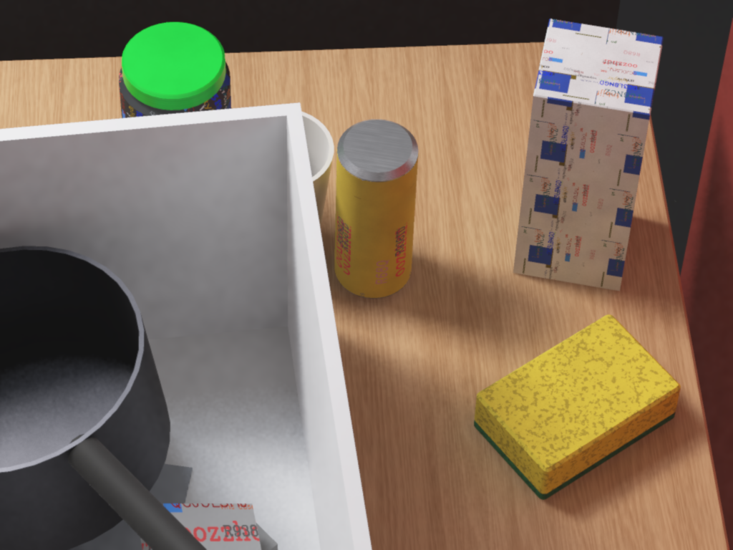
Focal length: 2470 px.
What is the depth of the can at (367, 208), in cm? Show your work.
Physical span ≈ 5.2 cm
Endpoints: (336, 208), (415, 209)
Span in pixels = √((415 − 336)² + (209 − 208)²) = 79 px
Depth = focal length × physical span ÷ span in pixels = 2470 × 5.2 ÷ 79 = 162.6 cm
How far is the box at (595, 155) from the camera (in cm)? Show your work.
Physical span ≈ 7.4 cm
Endpoints: (527, 144), (640, 163)
Span in pixels = √((640 − 527)² + (163 − 144)²) = 115 px
Depth = focal length × physical span ÷ span in pixels = 2470 × 7.4 ÷ 115 = 158.9 cm
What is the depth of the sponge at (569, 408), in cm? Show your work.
Physical span ≈ 12.0 cm
Endpoints: (499, 453), (652, 356)
Span in pixels = √((652 − 499)² + (453 − 356)²) = 181 px
Depth = focal length × physical span ÷ span in pixels = 2470 × 12.0 ÷ 181 = 163.8 cm
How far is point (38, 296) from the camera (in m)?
1.569
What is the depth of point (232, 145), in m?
1.520
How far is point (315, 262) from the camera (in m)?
1.436
